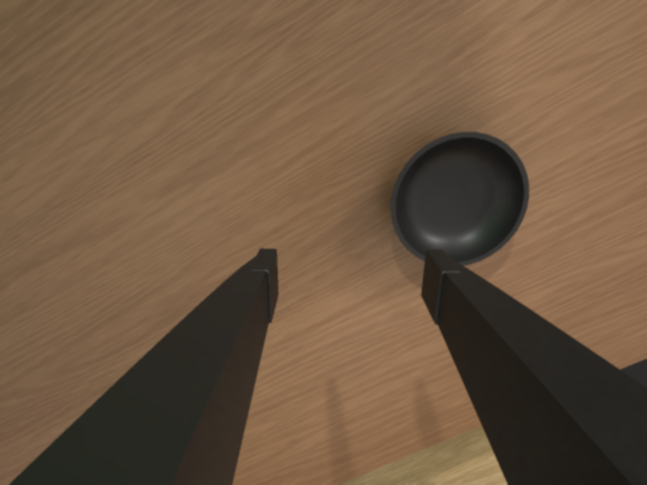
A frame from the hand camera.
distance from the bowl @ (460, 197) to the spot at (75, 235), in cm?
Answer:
24.8 cm
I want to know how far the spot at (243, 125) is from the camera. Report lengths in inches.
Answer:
8.6 in
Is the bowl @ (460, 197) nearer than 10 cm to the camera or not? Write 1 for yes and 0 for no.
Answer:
0
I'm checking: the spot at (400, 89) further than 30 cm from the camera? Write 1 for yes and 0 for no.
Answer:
0
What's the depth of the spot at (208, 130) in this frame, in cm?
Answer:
21.9 cm
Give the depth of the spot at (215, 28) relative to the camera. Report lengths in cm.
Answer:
20.2 cm
